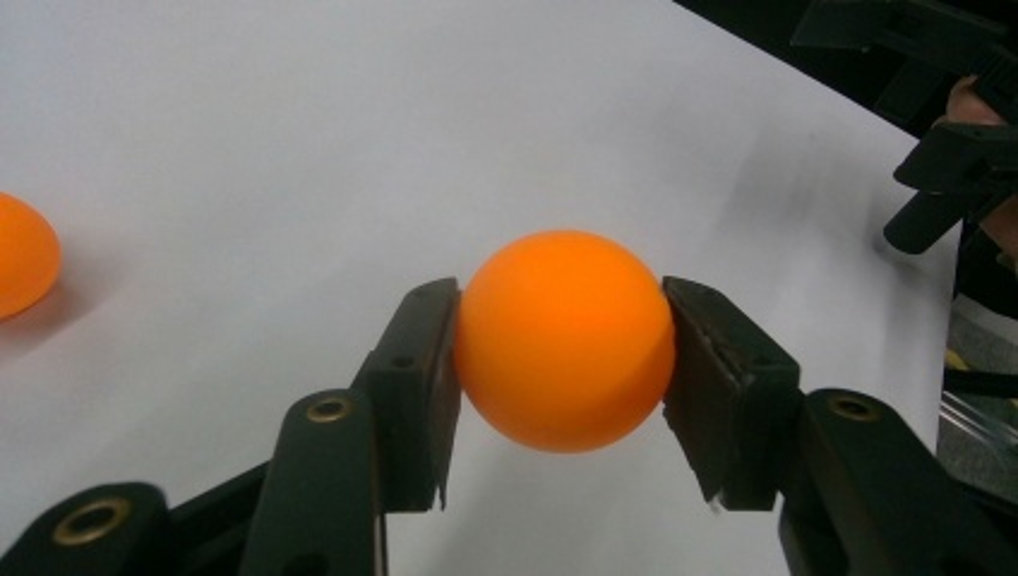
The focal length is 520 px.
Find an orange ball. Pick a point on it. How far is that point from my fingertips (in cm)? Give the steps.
Where the fingertips would meet: at (556, 317), depth: about 11.2 cm
Orange ball: at (563, 349), depth: about 7.0 cm
Ahead = object depth - fingertip depth = 7.0 - 11.2 = -4.2 cm
Right of the fingertips: about -0.3 cm
Down from the fingertips: about 0.2 cm
Distance = sqrt(ahead^2 + right^2 + down^2) = sqrt((-4.2)^2 + (-0.3)^2 + 0.2^2) = 4.2 cm
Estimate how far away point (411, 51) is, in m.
0.297
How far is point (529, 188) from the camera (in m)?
0.257
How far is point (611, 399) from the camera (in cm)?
7.1
